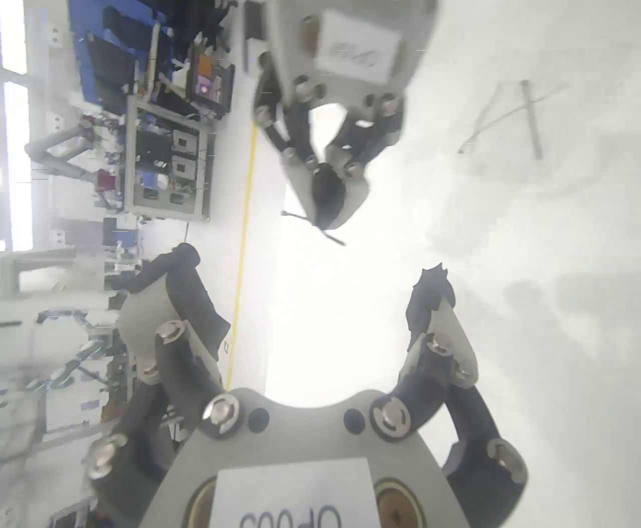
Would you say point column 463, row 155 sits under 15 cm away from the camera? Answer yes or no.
no
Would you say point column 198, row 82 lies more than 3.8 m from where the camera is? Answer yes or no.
no
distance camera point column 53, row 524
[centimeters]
296.6
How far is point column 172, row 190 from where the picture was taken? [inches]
114.0
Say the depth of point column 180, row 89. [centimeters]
256.9
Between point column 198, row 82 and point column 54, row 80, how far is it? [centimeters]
230.5
